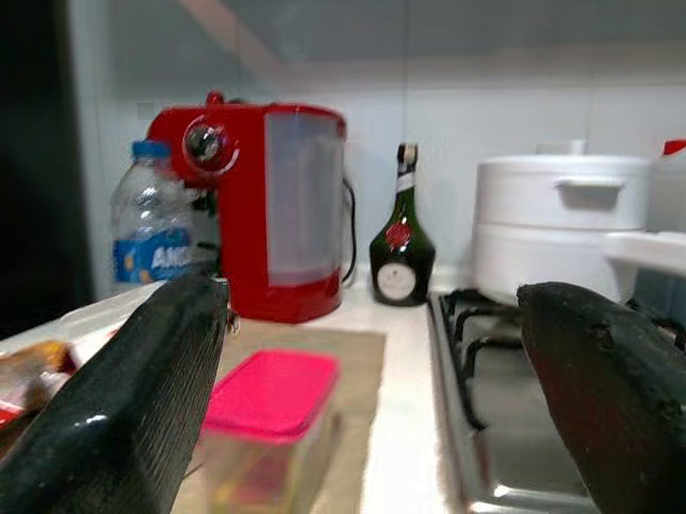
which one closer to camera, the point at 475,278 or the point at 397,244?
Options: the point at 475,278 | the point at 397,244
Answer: the point at 475,278
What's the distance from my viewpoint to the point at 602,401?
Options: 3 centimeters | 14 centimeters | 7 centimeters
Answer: 7 centimeters
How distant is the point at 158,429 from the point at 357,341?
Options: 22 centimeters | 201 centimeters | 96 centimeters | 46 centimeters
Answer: 46 centimeters
